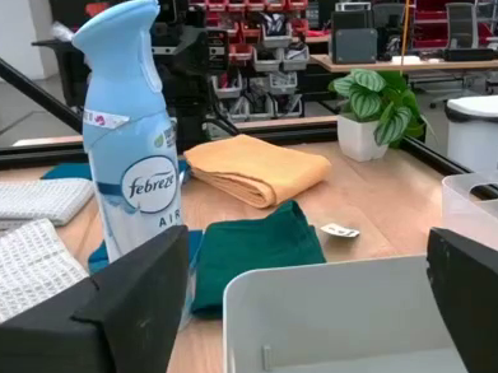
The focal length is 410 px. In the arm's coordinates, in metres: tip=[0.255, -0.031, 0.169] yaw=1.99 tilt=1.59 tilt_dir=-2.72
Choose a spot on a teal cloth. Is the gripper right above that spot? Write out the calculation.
Teal cloth: pixel (274, 241)
Where the gripper would land: below the image
Gap right in the image ≈ -0.013 m
Gap up in the image ≈ 0.275 m
Image right, in the arm's axes = (cos(yaw), sin(yaw)) = (cos(1.99), sin(1.99)) = (-0.407, 0.913)
Image up, in the arm's axes = (-sin(yaw), cos(yaw)) = (-0.913, -0.407)
Move = gap right × image right + gap up × image up = -0.013 × (-0.407, 0.913) + 0.275 × (-0.913, -0.407) = (-0.246, -0.124) m
New position = tip + move = (0.255, -0.031) + (-0.246, -0.124) = (0.009, -0.155) m
Length of the move = √((-0.246)² + (-0.124)²) = 0.275 m
Lined up (within 0.02 m)? 0.275 ≥ 0.02, so no
